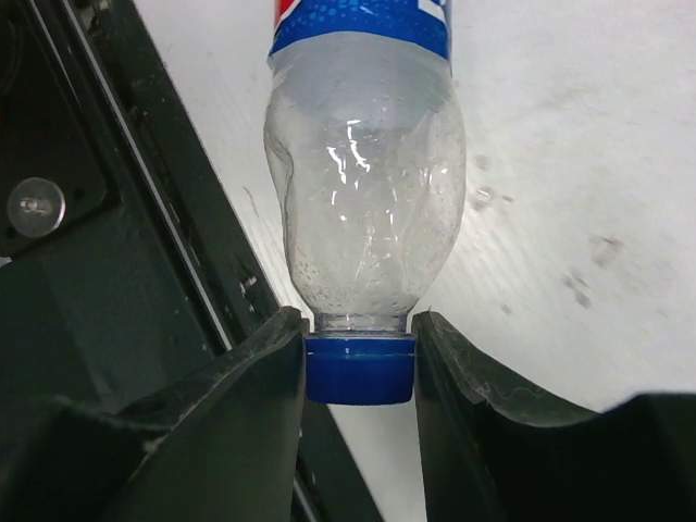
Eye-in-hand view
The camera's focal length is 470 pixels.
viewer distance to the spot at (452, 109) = 0.129 metres
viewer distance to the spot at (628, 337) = 0.206 metres
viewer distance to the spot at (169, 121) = 0.244 metres
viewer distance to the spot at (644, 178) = 0.207 metres
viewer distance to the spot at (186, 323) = 0.234 metres
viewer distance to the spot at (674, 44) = 0.206 metres
